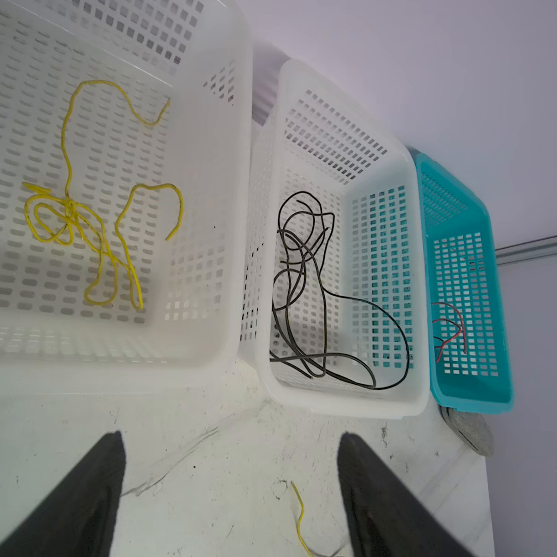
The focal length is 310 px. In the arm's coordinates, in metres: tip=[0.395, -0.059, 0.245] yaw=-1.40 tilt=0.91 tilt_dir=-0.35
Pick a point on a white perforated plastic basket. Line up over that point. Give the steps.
White perforated plastic basket: at (324, 149)
Spot straight below the gripper: (93, 402)
Error right in the picture ≈ 0.264 m
Error up in the picture ≈ 0.312 m
Picture right, in the arm's axes = (cos(yaw), sin(yaw)) = (cos(-1.40), sin(-1.40)) = (0.170, -0.985)
Picture up, in the arm's axes = (-sin(yaw), cos(yaw)) = (0.985, 0.170)
Move = error right × picture right + error up × picture up = 0.264 × (0.170, -0.985) + 0.312 × (0.985, 0.170) = (0.352, -0.207) m
New position = tip + move = (0.395, -0.059) + (0.352, -0.207) = (0.747, -0.266) m
Length of the move = √(0.352² + (-0.207)²) = 0.408 m
Lined up before the move (within 0.02 m)? 0.408 ≥ 0.02, so no
